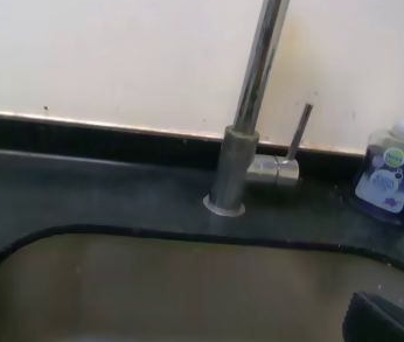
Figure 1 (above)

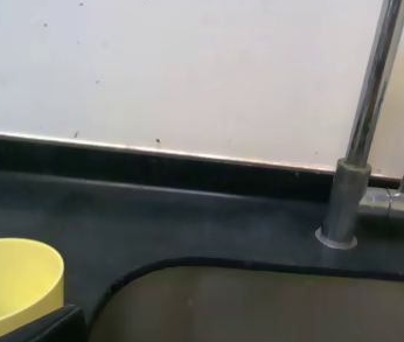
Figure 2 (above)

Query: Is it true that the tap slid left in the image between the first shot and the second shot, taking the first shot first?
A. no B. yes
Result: A
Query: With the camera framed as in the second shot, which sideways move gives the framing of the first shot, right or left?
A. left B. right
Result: B
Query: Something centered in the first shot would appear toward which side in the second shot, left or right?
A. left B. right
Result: B
